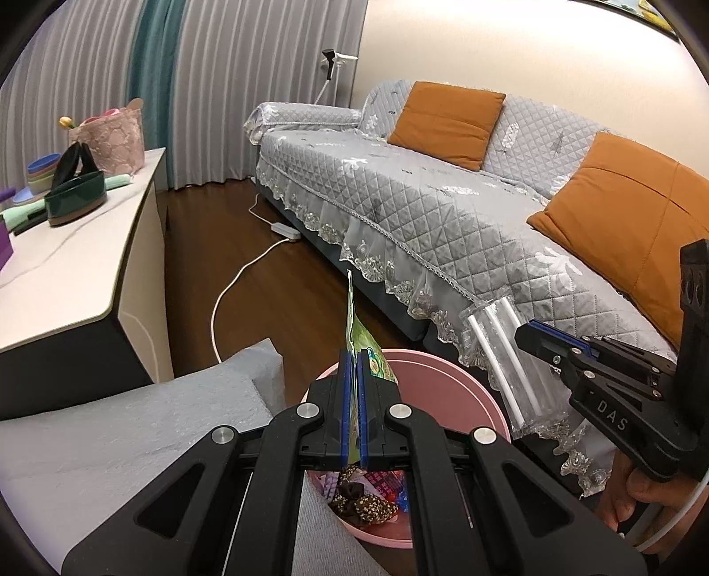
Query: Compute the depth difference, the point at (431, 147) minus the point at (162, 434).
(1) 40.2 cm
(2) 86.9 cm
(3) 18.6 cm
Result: 2
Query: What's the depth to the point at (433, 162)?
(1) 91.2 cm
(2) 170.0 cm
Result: 1
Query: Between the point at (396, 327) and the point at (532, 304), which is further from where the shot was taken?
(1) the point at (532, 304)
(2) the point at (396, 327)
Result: 2
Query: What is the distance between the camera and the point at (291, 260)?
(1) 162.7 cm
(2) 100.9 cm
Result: 2
